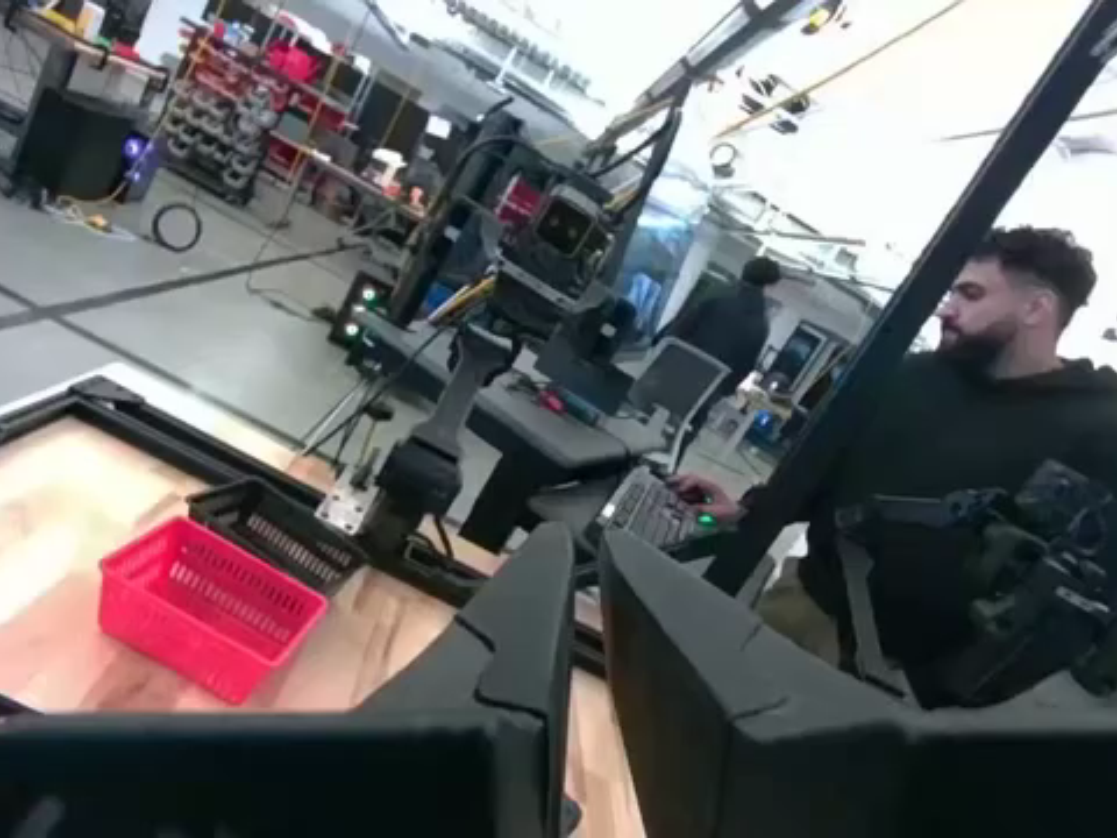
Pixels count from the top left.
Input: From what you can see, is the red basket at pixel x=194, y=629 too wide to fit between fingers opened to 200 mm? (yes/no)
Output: No
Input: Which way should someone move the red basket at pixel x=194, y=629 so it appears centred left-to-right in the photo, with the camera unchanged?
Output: right
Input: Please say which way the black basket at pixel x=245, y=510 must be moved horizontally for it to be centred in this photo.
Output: right
